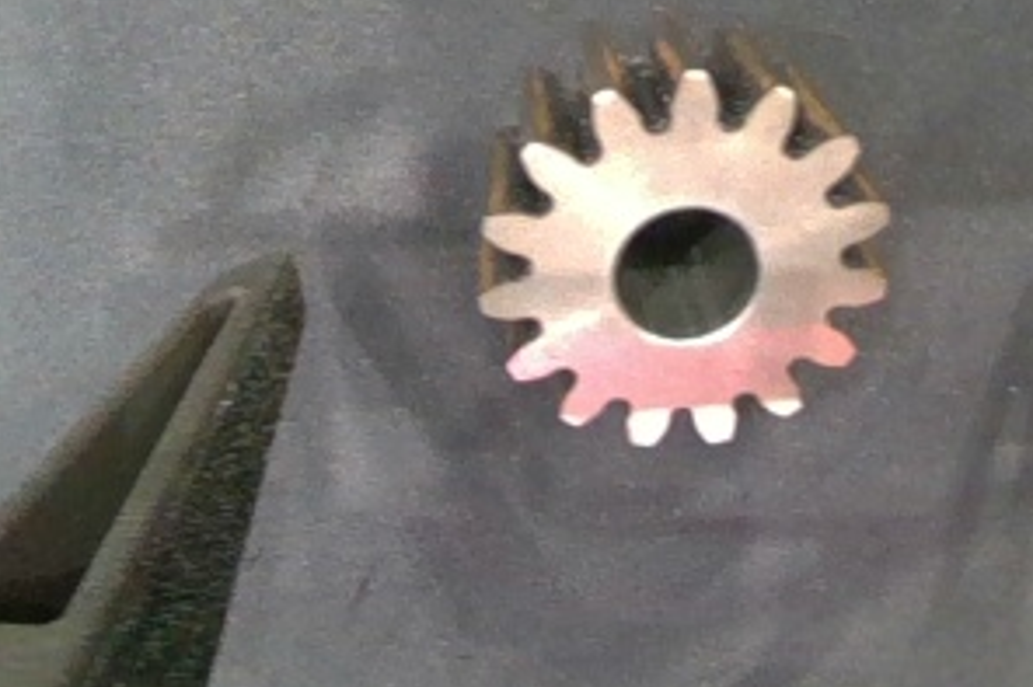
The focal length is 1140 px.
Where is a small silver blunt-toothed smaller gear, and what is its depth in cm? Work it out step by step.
Location: (668, 172)
Edges: (483, 235), (874, 235)
Apparent span = 874 − 483 = 391 px
True span ≈ 4.0 cm
Distance = focal length × true span ÷ apparent span = 1140 × 4.0 ÷ 391 = 11.7 cm
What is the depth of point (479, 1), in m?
0.125
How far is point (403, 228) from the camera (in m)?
0.137
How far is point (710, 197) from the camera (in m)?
0.113
